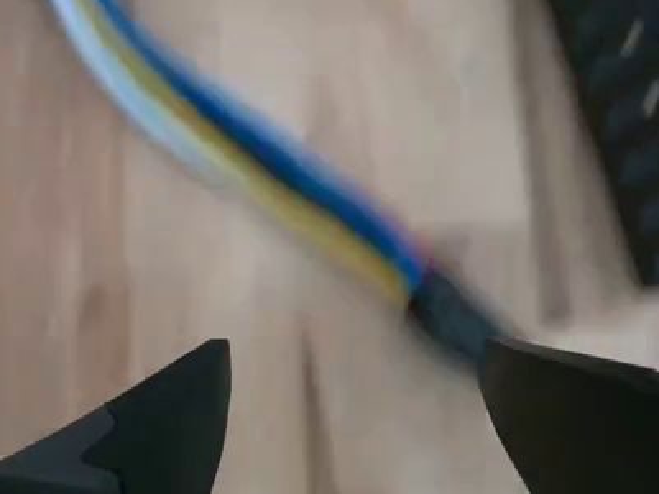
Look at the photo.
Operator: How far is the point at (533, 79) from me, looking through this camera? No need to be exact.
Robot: about 17 cm
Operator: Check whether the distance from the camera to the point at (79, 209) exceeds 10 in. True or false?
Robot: false
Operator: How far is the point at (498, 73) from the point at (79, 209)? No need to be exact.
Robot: about 13 cm
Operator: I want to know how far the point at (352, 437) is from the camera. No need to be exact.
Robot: about 15 cm
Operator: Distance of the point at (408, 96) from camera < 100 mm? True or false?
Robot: false
